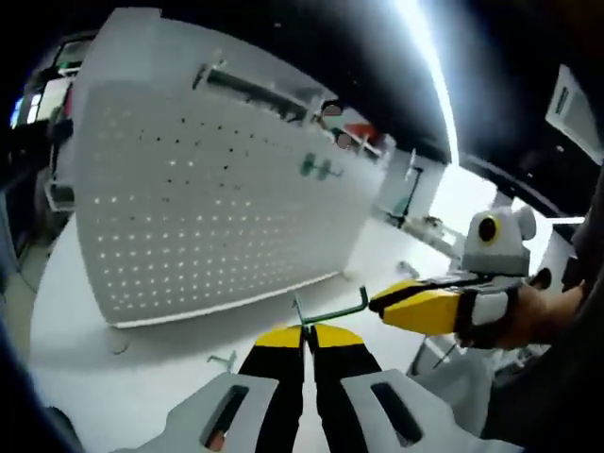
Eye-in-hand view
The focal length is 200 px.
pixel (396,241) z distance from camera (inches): 55.6
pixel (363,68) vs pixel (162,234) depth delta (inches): 80.0
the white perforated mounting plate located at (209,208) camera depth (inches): 10.5
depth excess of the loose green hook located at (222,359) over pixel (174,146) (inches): 2.9
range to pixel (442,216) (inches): 166.8
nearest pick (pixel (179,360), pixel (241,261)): pixel (179,360)
